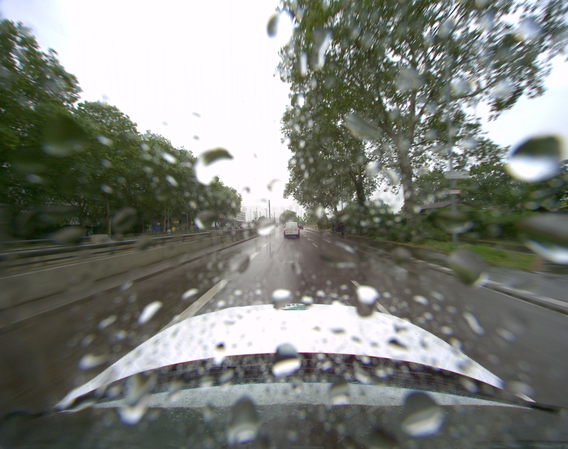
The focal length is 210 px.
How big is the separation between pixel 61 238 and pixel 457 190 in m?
66.3

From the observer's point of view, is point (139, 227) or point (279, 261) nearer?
point (279, 261)

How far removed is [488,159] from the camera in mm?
16839

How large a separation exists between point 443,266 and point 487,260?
2.77 metres

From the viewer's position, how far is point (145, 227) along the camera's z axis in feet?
187

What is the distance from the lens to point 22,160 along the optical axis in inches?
895

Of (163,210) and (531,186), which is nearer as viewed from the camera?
(531,186)

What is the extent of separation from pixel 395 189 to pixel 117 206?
62.0 m

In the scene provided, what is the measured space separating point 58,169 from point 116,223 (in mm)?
25105

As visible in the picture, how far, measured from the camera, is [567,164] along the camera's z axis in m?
20.5

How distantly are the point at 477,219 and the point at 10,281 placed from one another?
21596 mm

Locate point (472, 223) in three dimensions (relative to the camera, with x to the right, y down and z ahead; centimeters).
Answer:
(1338, 0, 1539)

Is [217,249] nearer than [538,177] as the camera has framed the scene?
Yes

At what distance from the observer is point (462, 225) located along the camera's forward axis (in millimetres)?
16120

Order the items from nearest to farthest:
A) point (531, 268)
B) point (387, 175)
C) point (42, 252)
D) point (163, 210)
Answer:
1. point (42, 252)
2. point (531, 268)
3. point (387, 175)
4. point (163, 210)

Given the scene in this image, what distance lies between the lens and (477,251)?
8245 mm

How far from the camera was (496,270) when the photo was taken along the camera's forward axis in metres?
5.52

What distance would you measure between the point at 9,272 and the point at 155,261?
3.36m

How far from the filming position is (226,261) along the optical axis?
24.9 ft

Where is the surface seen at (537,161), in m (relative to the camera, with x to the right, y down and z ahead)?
(24.98, -6.08, 21.28)

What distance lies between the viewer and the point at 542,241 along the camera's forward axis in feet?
36.5

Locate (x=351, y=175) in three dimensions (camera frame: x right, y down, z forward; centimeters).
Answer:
(717, -537, 2403)

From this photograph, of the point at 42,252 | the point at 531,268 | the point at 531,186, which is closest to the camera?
the point at 42,252
